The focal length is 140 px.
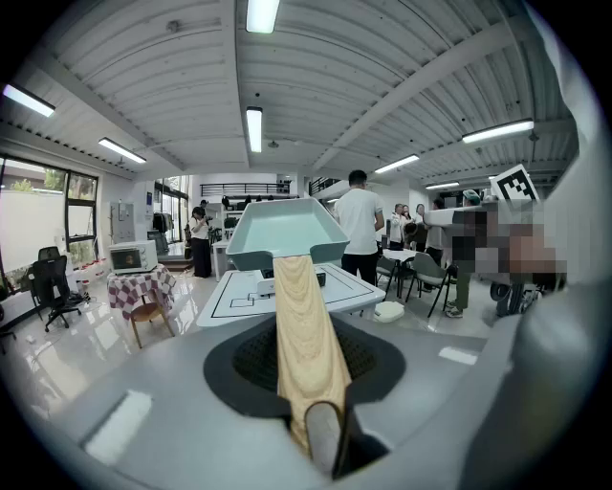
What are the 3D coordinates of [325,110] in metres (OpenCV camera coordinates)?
(0.359, -2.041, 1.751)

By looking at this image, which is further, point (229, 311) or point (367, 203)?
point (367, 203)

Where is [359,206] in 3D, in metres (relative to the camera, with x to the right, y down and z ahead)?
(0.517, -0.330, 1.242)

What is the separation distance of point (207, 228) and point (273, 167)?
246.2cm

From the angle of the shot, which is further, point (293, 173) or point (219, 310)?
point (293, 173)

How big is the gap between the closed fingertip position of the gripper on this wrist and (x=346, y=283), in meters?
0.695

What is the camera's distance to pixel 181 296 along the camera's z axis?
197.7 centimetres

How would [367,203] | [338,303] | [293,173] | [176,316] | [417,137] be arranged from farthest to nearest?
1. [293,173]
2. [417,137]
3. [176,316]
4. [367,203]
5. [338,303]

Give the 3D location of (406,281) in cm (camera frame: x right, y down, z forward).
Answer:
(204.8, 77.7, 241.0)

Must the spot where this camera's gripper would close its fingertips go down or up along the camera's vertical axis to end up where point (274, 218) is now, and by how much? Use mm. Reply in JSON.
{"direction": "up", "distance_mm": 98}

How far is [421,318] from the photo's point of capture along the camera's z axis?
1.393m

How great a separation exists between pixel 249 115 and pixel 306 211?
6.647ft

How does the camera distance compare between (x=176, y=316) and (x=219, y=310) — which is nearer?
(x=219, y=310)

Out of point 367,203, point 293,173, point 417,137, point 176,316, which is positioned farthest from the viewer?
point 293,173

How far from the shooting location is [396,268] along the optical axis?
1868 millimetres

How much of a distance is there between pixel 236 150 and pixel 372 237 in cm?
338.3

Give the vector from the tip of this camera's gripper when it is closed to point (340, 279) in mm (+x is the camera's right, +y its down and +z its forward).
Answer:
(214, 164, 689)

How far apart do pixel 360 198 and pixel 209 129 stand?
2757mm

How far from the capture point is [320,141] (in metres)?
2.694

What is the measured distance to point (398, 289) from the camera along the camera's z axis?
193.0cm

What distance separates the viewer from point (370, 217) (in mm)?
1243

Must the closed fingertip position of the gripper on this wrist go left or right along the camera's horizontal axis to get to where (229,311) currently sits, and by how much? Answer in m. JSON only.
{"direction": "left", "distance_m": 0.284}

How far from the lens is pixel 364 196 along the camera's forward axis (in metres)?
1.229

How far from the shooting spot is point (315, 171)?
164.10 inches

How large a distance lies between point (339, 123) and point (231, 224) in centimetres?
318.7

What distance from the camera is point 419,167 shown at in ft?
11.035

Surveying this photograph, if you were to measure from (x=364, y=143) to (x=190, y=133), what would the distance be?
3.452 m
